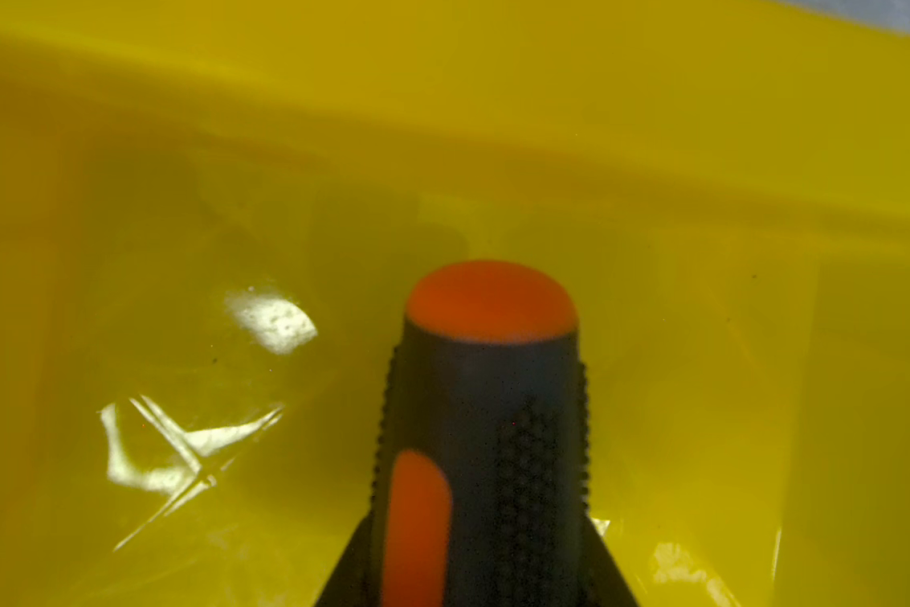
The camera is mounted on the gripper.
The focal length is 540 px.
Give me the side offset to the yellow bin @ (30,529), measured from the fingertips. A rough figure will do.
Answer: Best guess: 8 cm to the left.
